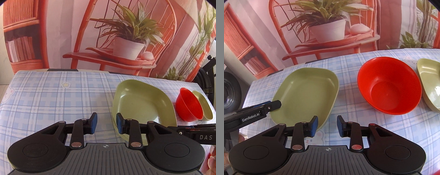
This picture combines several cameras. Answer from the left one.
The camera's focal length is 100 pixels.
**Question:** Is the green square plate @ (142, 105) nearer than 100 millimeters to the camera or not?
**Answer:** No.

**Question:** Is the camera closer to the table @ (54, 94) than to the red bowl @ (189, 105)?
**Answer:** Yes.

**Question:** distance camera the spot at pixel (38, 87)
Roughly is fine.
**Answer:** 186 millimeters.

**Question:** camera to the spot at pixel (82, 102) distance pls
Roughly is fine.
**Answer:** 192 millimeters.

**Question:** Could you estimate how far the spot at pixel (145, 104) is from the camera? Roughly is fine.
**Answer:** 202 millimeters.

